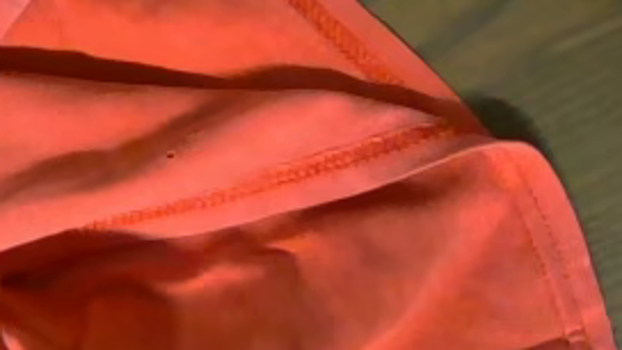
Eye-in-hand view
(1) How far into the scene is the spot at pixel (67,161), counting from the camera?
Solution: Roughly 20.3 cm.
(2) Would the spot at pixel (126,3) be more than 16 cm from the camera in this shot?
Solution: Yes.
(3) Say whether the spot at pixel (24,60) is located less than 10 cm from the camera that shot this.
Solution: No.
